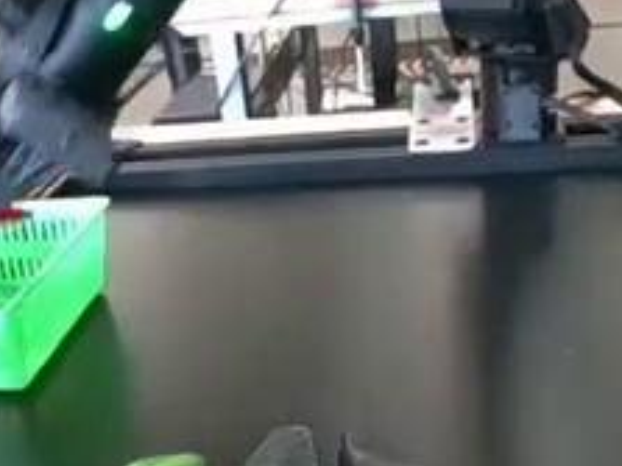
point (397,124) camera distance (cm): 80
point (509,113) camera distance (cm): 68
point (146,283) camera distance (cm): 58
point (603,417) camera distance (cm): 41
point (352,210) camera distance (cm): 65
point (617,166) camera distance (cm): 68
